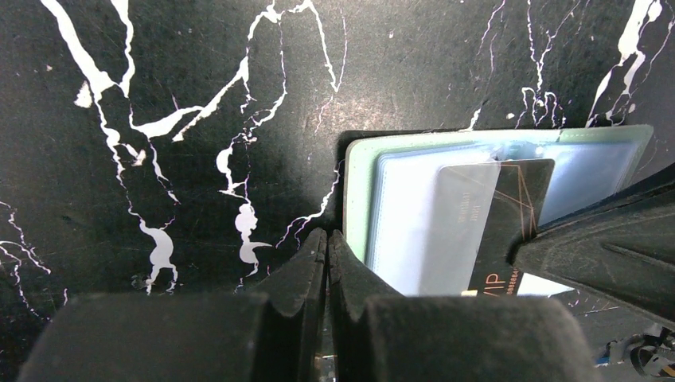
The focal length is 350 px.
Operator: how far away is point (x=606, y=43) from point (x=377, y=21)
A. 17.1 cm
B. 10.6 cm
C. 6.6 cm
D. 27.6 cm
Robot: B. 10.6 cm
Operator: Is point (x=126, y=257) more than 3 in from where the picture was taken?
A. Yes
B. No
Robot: A. Yes
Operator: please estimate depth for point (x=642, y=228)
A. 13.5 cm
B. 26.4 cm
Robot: A. 13.5 cm
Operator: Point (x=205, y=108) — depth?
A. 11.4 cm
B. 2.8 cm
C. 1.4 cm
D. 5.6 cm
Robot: A. 11.4 cm
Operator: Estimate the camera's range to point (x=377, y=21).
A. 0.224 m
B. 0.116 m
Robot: B. 0.116 m
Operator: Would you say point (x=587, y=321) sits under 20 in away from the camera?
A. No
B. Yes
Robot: B. Yes
